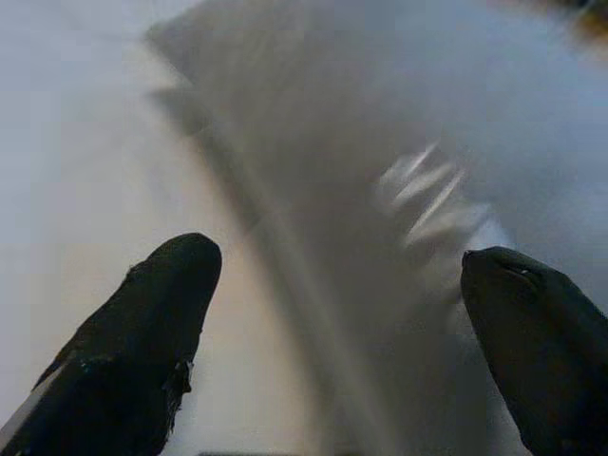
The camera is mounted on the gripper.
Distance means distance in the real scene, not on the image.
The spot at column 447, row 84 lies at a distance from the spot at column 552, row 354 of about 11.3 centimeters.
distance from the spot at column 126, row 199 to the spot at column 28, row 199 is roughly 5.0 centimeters
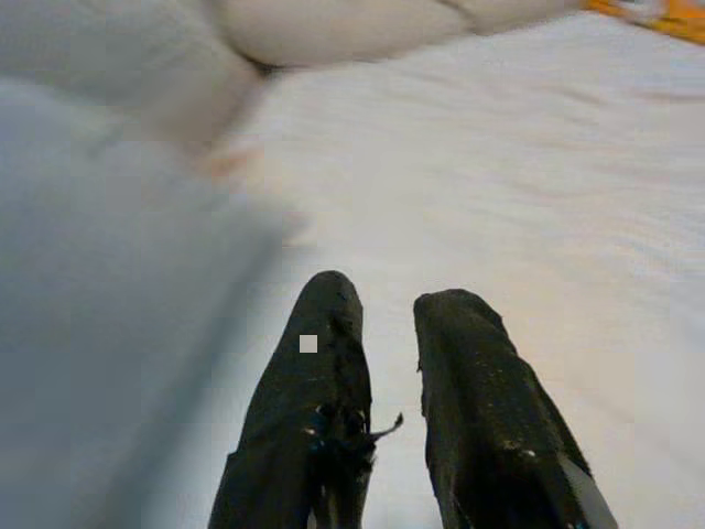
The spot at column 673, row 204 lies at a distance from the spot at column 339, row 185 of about 30.6 centimeters.
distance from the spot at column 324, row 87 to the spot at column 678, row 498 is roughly 75.5 centimeters
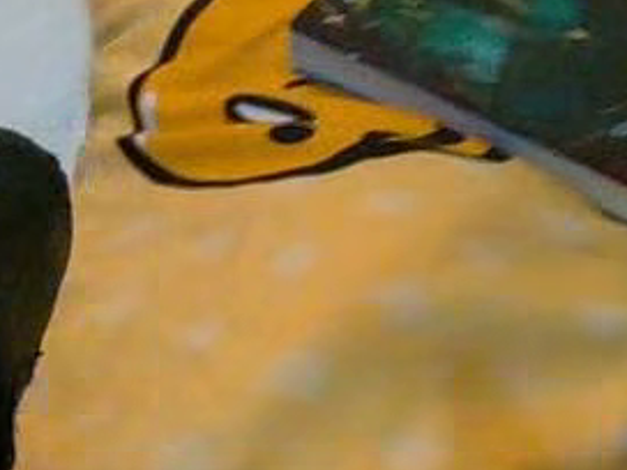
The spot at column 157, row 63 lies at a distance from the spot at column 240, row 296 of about 12.4 centimeters.
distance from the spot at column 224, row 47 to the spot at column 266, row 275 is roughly 11.1 centimeters
